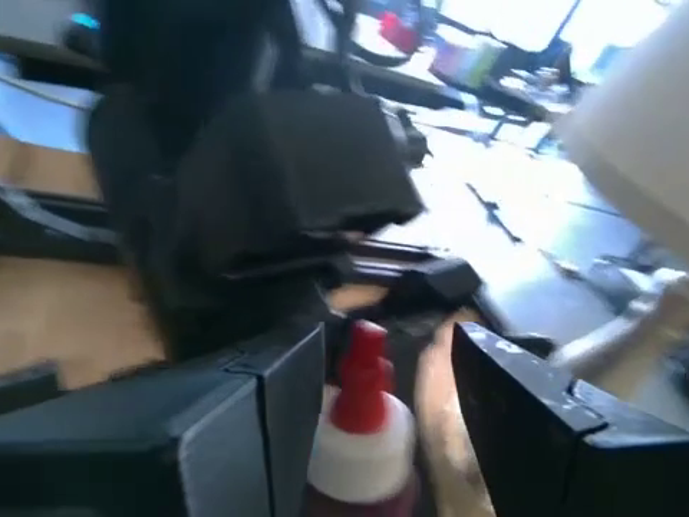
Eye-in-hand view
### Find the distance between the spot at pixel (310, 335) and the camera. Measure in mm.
98

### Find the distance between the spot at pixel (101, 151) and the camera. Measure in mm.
163

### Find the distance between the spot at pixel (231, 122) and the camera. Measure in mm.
114

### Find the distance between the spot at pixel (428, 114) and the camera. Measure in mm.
3634

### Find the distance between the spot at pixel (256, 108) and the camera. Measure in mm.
106

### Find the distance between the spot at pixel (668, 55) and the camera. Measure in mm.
233

